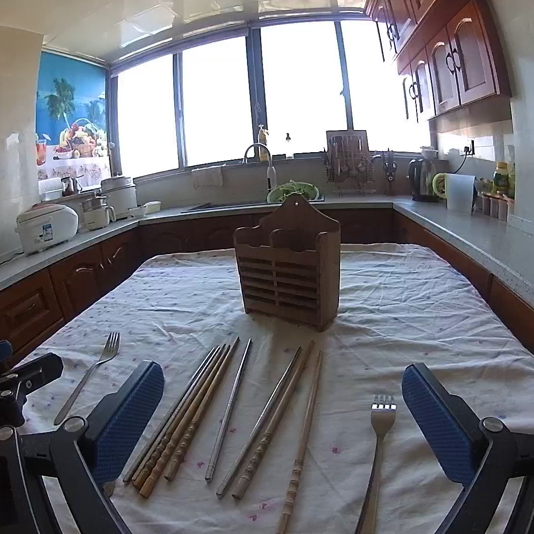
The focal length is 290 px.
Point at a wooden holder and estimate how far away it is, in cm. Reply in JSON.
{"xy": [289, 272], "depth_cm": 40.3}
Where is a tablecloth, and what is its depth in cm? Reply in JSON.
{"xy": [406, 296], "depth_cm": 47.5}
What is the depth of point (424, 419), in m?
0.085
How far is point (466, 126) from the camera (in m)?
1.242
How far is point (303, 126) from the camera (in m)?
1.908
